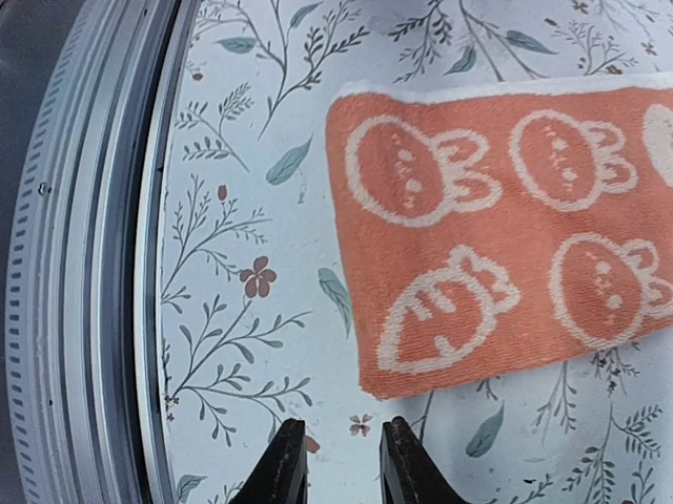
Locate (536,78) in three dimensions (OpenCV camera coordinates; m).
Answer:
(0.106, -0.092, 0.157)

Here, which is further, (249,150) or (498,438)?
(249,150)

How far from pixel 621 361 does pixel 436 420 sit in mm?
92

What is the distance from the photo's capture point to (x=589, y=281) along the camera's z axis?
0.120 metres

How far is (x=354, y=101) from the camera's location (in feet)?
0.465

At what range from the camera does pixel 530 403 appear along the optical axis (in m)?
0.130

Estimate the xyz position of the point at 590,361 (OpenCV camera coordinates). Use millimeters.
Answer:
(113, 50, 128)

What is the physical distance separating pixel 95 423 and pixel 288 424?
0.554 ft

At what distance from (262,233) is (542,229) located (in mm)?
125

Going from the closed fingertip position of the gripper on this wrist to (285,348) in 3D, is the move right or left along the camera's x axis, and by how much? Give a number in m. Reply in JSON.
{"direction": "left", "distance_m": 0.025}

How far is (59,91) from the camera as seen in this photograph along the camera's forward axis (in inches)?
9.06

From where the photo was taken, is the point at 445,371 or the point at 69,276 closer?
the point at 445,371

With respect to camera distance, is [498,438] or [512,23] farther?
[512,23]

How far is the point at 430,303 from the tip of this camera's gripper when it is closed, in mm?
57

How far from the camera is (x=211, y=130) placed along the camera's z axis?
0.607ft

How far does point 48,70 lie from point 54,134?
0.109 meters

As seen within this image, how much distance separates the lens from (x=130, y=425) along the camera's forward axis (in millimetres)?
177

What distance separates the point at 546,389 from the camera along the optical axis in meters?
0.130

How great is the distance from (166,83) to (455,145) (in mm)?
209

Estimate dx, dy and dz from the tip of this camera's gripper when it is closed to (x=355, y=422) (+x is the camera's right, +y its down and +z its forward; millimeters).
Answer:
(6, 23, 49)

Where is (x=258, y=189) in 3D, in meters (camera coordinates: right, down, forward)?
(-0.039, -0.030, 0.172)

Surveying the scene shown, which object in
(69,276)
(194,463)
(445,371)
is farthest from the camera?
(69,276)

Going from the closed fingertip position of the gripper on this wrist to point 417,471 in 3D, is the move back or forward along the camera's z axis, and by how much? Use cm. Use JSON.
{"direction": "back", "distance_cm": 3.0}

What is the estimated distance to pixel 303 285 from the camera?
15.9 centimetres

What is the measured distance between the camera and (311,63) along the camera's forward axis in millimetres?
182

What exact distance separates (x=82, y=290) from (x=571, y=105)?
29.2 centimetres

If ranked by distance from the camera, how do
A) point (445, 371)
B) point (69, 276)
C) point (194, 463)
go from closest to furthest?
1. point (445, 371)
2. point (194, 463)
3. point (69, 276)
